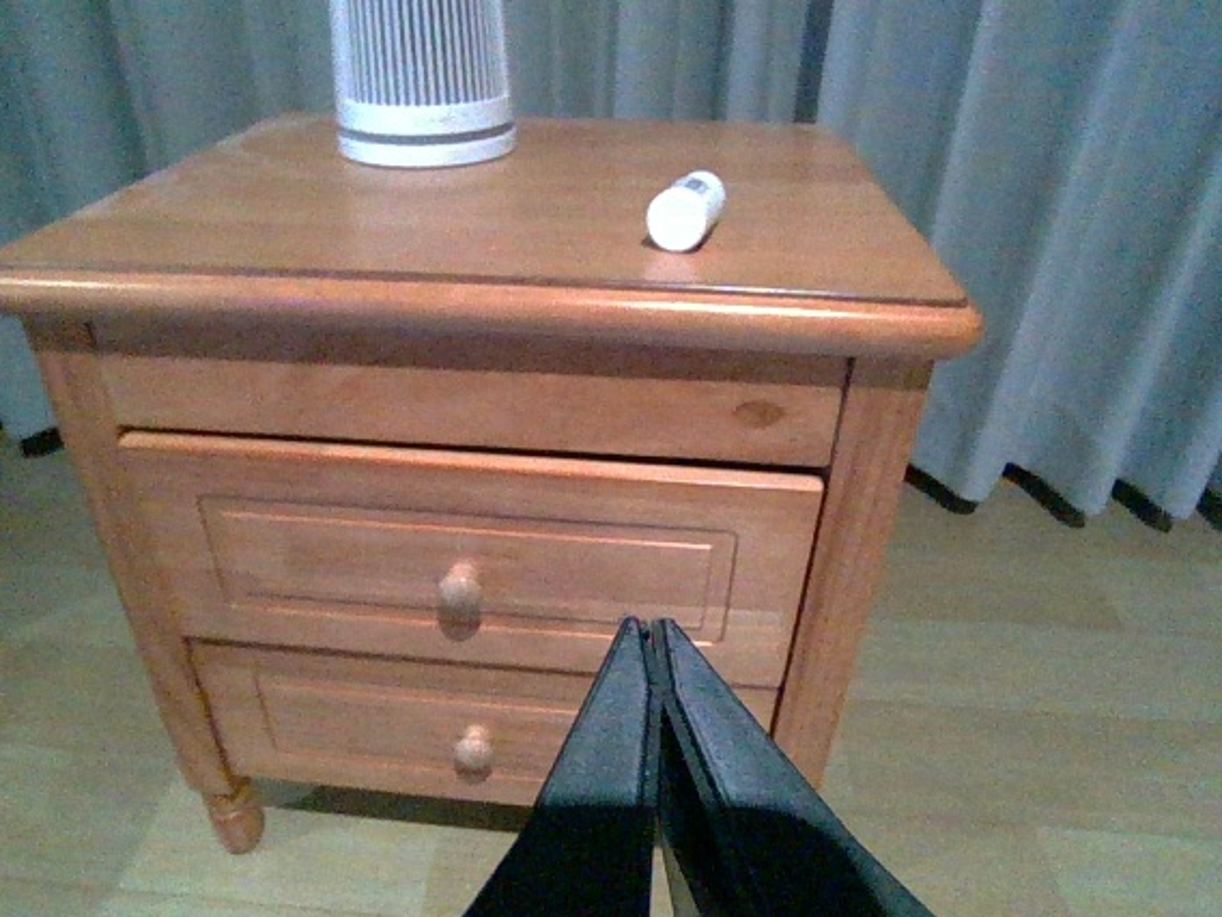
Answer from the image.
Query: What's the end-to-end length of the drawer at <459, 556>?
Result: Tip to tip, the drawer at <459, 556> measures about 38.0cm.
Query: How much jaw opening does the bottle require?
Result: The real width of the bottle is roughly 2.9cm.
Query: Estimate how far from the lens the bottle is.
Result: Along the camera's viewing axis, the bottle is 42.1cm out.
